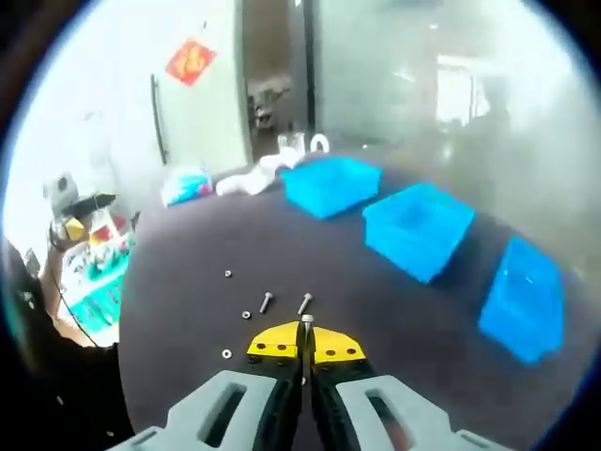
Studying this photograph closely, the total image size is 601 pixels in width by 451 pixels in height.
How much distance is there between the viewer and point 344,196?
13.03 inches

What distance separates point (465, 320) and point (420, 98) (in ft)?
1.653

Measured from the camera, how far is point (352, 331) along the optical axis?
0.169m

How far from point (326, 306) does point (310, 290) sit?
2.7 cm

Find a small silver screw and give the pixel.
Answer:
(306,320)

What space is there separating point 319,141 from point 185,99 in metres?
1.247

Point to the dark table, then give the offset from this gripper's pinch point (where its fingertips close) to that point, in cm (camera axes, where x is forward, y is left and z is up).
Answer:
(188, 282), offset (9.3, 17.4, -1.2)

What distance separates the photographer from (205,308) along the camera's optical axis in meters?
0.190

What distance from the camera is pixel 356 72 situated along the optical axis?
1.580 ft

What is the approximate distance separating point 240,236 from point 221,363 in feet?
0.644

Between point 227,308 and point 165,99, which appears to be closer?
point 227,308

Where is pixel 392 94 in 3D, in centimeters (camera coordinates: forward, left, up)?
(43.2, -22.8, 38.9)

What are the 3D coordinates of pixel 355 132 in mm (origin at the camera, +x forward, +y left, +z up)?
(619, -152, 342)

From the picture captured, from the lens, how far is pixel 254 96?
1.230m

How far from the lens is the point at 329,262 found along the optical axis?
0.246 m

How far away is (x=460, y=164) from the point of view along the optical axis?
1.201 feet

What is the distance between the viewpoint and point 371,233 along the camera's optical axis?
0.832 ft

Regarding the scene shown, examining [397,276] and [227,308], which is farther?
[397,276]

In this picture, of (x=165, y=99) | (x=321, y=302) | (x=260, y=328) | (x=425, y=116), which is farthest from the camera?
(x=165, y=99)
